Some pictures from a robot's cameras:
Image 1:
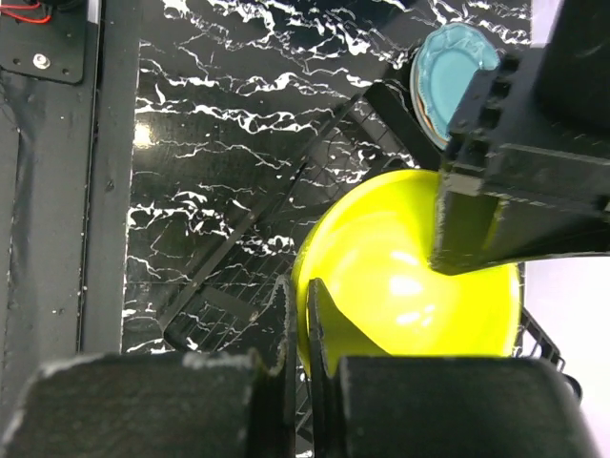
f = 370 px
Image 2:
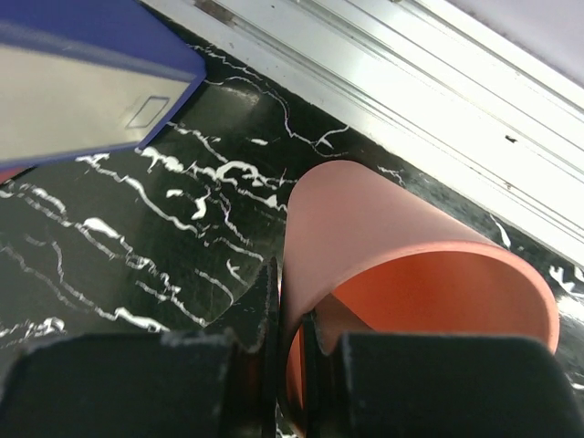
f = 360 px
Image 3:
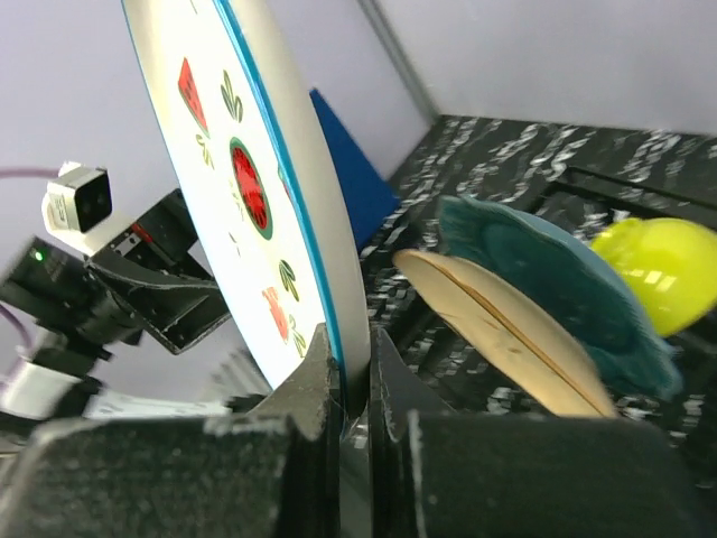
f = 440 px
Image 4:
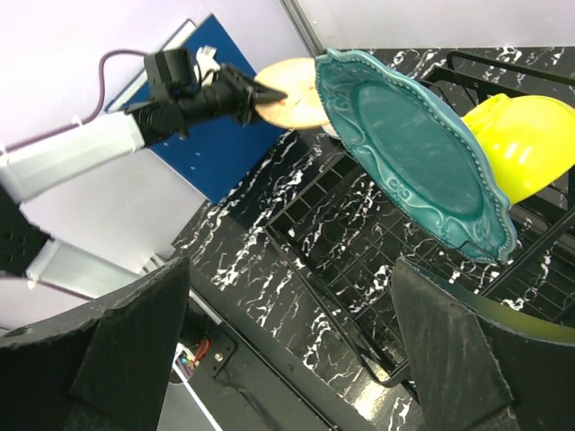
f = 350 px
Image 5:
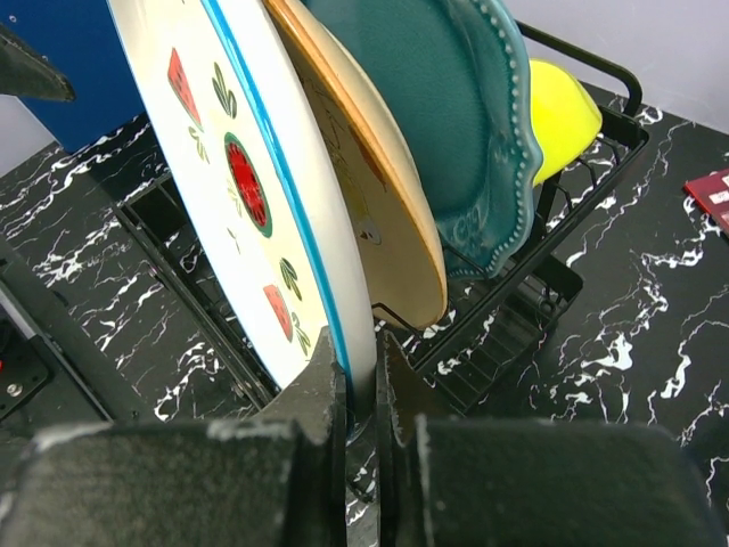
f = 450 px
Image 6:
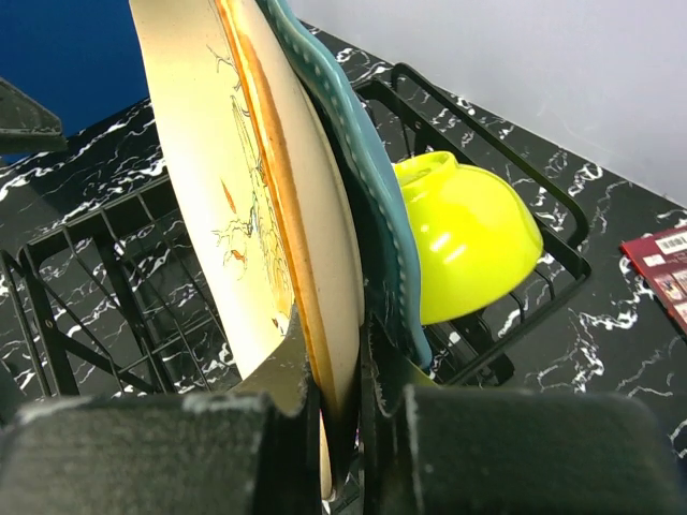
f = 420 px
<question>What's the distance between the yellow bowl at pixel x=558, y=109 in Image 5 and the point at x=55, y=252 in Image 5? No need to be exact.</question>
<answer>64 cm</answer>
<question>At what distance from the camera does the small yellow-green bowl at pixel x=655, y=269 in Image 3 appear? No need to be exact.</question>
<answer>30 cm</answer>
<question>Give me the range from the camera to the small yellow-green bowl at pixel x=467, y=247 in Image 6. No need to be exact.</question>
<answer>20 cm</answer>
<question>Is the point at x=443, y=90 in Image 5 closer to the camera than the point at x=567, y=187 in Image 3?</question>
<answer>Yes</answer>
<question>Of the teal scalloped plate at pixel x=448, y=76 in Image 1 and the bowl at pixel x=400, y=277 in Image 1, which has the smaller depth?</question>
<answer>The bowl</answer>
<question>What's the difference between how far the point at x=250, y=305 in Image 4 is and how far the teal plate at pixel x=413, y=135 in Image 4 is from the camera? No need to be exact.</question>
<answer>40 cm</answer>
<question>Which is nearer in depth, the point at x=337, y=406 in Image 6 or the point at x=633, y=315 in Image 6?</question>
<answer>The point at x=337, y=406 in Image 6</answer>
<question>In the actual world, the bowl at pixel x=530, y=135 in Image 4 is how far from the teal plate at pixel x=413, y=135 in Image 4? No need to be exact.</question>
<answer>8 cm</answer>
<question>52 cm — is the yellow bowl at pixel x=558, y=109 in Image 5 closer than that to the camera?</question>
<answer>Yes</answer>
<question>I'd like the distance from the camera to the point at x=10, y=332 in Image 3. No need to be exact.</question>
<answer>71 cm</answer>
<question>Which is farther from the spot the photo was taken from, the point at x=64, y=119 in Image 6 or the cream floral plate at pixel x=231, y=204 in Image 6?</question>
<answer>The point at x=64, y=119 in Image 6</answer>
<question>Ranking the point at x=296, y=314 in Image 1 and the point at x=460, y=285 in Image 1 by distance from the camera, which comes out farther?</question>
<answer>The point at x=460, y=285 in Image 1</answer>
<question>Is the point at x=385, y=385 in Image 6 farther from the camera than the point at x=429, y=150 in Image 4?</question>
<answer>No</answer>
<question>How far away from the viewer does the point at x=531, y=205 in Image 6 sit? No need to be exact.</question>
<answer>56 cm</answer>
